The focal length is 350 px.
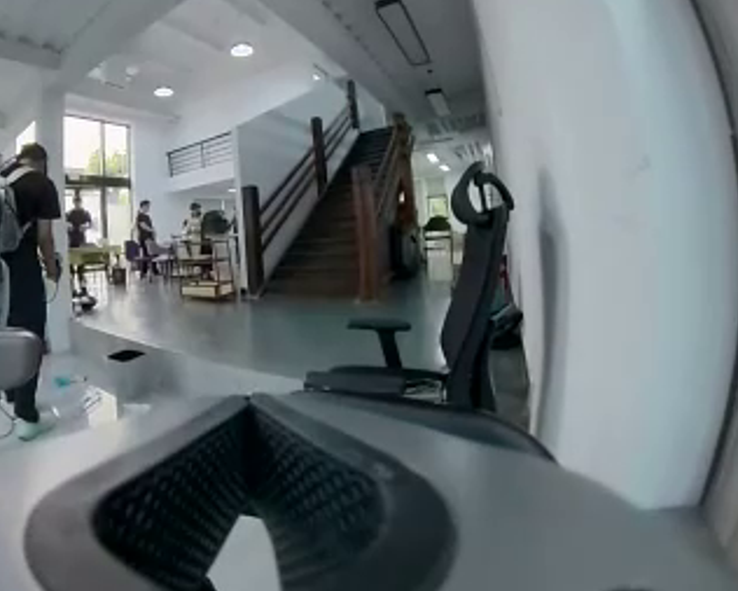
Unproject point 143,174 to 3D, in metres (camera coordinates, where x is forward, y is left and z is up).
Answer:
(4.128, 3.179, 1.703)

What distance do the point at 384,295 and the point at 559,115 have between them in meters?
3.006

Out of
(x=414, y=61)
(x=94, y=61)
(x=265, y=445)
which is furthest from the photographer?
(x=414, y=61)

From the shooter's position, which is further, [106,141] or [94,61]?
[106,141]

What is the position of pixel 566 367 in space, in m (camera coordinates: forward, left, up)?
(0.732, -0.402, -0.152)

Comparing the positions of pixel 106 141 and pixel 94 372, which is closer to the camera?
pixel 94 372

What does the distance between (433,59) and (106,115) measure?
4.607 metres

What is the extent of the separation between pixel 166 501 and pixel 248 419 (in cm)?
3.5

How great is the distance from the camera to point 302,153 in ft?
15.089

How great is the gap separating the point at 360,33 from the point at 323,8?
1.946ft

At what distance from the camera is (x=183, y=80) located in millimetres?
4279

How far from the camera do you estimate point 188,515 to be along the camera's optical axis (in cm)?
7.8

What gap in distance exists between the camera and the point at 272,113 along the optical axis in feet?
13.066

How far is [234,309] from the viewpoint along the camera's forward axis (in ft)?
10.026

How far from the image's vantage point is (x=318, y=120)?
4870 mm

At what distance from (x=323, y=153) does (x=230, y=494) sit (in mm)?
5366

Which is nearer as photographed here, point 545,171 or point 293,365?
point 545,171

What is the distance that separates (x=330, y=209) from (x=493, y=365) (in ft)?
11.164

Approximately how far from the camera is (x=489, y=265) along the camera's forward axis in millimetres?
808

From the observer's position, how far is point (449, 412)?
15.97 inches

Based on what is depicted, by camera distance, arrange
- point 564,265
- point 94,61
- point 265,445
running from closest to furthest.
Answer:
point 265,445
point 564,265
point 94,61

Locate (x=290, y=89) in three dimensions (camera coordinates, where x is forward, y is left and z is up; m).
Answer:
(4.638, 1.033, 3.073)

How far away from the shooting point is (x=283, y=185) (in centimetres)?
413.9
